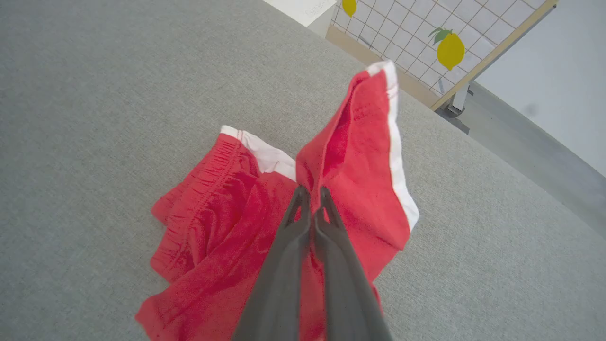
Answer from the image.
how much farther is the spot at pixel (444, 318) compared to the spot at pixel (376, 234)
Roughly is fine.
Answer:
About 63 mm
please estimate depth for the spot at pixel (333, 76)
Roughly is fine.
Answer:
About 292 mm
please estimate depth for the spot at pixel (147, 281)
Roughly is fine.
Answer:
About 172 mm
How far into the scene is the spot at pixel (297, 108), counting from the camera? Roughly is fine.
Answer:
About 255 mm
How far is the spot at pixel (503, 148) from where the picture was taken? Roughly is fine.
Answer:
About 825 mm
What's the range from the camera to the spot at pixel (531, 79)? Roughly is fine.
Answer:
About 705 mm
